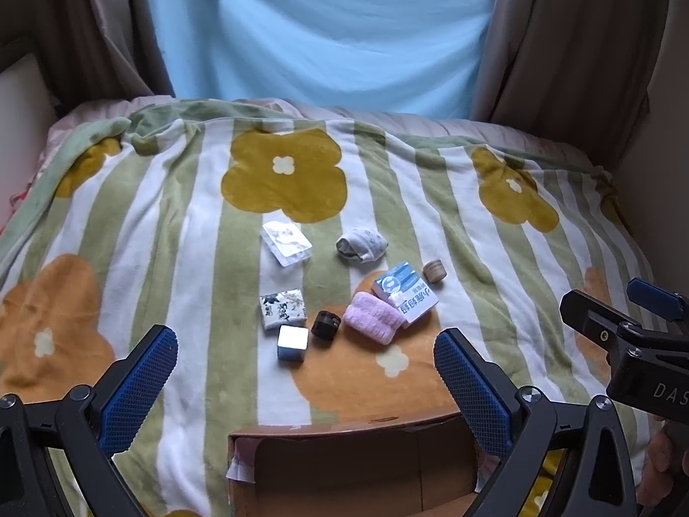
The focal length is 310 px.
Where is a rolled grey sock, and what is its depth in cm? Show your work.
Position in the image: (361, 245)
Opposite edges: (339, 238), (385, 252)
Span in the image = √((385 - 339)² + (252 - 238)²) = 48 px
Real span ≈ 8.3 cm
Depth = focal length × real span / span in the image = 310 × 8.3 / 48 = 53.6 cm
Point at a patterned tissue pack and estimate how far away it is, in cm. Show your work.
Position in the image: (282, 309)
Opposite edges: (262, 312), (304, 307)
Span in the image = √((304 - 262)² + (312 - 307)²) = 42 px
Real span ≈ 6.5 cm
Depth = focal length × real span / span in the image = 310 × 6.5 / 42 = 48.0 cm
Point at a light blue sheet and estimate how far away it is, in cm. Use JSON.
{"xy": [316, 23], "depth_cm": 84.5}
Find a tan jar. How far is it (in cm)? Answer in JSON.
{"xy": [434, 271], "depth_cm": 49.9}
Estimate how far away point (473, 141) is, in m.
0.743
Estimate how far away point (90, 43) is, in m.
0.614
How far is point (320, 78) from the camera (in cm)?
100.0
